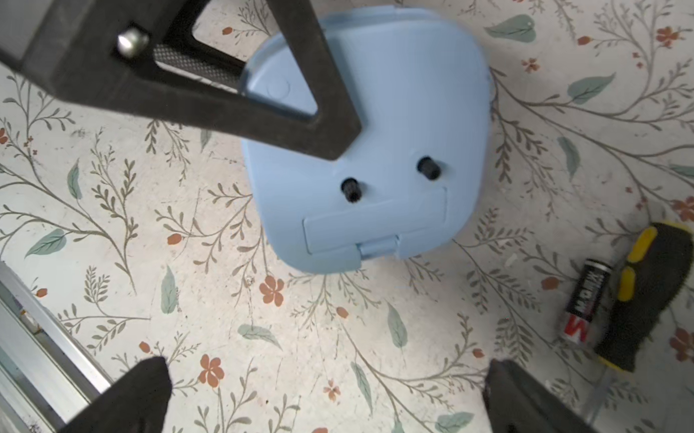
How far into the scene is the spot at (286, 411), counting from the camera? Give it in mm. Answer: 228 millimetres
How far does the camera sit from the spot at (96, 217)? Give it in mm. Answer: 239 millimetres
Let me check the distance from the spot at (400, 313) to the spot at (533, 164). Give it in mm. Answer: 127 millimetres
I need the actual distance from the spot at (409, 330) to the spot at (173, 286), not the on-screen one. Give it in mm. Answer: 163 millimetres
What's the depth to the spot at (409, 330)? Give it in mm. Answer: 226 millimetres
